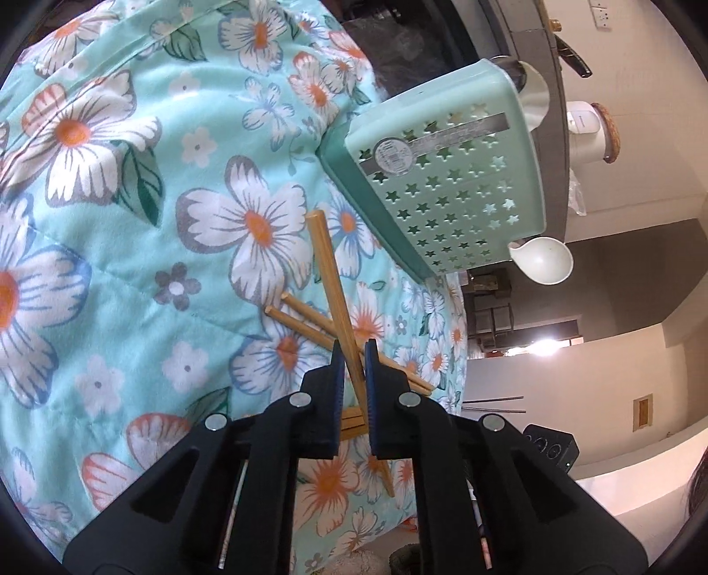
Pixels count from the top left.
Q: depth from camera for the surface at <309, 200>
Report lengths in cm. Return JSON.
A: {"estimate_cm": 15.0}
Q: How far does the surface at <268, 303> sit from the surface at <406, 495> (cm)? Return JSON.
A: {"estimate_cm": 23.9}
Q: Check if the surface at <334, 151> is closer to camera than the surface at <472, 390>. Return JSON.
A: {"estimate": true}
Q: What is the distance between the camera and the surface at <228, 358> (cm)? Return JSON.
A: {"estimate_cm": 9.7}
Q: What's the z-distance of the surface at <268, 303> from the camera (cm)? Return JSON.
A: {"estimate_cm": 11.9}
